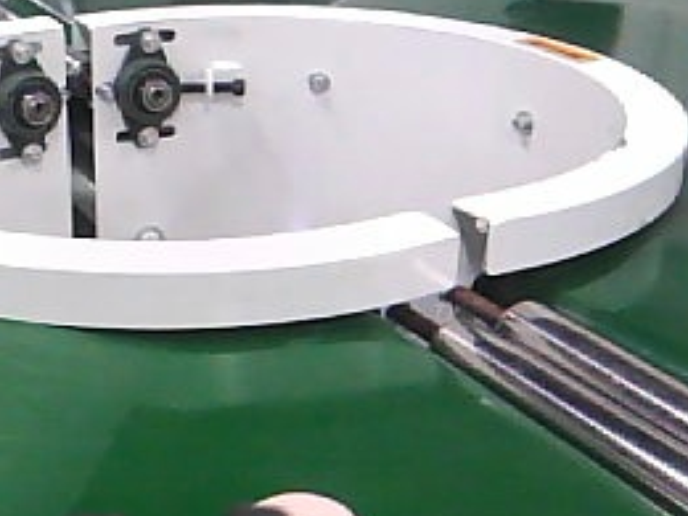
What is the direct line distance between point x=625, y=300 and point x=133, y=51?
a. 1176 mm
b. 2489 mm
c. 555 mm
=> c
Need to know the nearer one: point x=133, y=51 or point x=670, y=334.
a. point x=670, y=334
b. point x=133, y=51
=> a
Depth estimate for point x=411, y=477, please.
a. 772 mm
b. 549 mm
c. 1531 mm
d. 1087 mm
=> b
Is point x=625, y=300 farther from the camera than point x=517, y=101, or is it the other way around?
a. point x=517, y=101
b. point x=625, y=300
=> a
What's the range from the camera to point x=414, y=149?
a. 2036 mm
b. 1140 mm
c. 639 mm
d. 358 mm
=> b
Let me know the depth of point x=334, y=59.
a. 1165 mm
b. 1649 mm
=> a
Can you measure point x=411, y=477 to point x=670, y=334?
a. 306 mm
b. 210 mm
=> b
